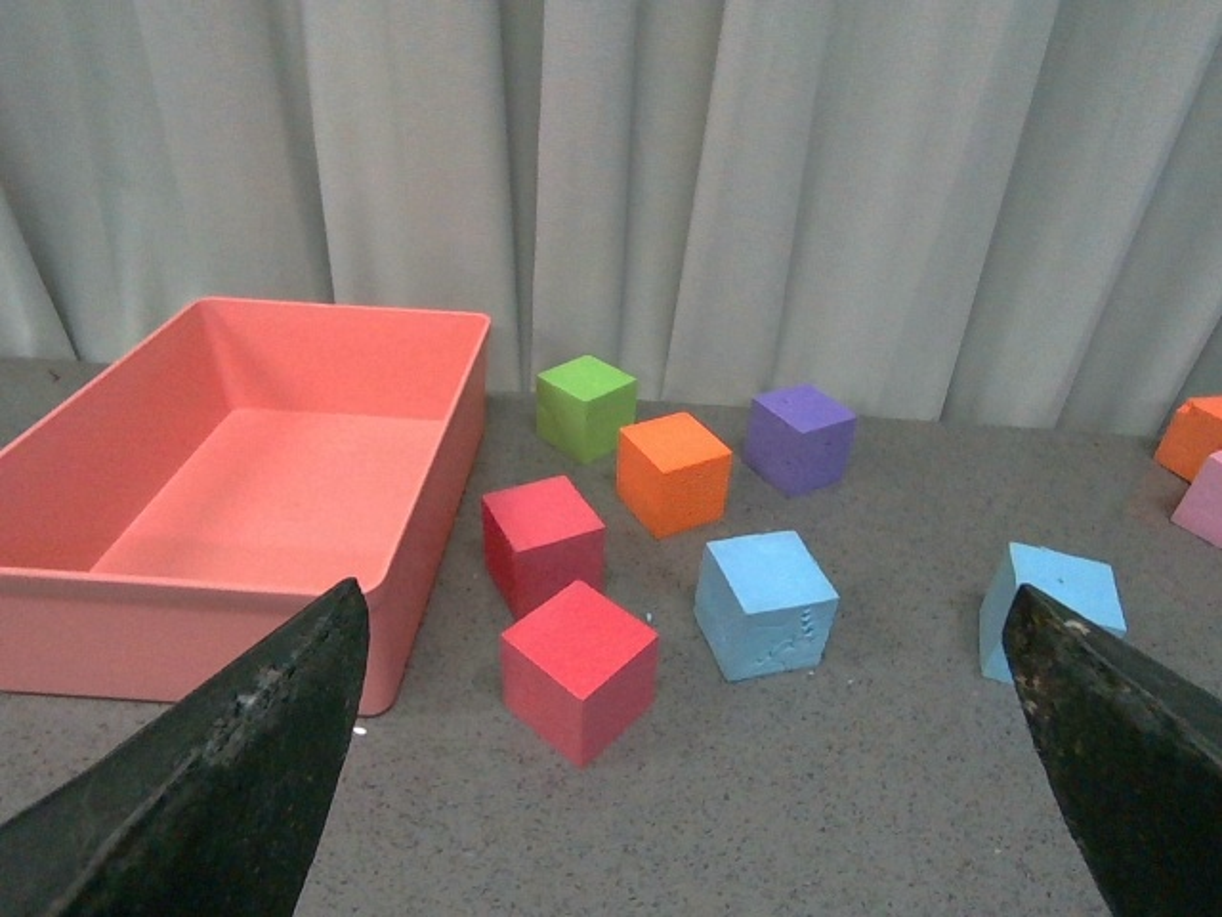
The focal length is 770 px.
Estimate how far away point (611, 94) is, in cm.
57.6
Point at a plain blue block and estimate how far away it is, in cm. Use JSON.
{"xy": [766, 600], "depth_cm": 42.2}
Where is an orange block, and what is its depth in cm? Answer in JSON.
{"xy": [673, 469], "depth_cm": 52.7}
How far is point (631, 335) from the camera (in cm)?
70.7
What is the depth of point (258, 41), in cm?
58.9
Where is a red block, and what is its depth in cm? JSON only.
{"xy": [579, 660], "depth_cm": 38.1}
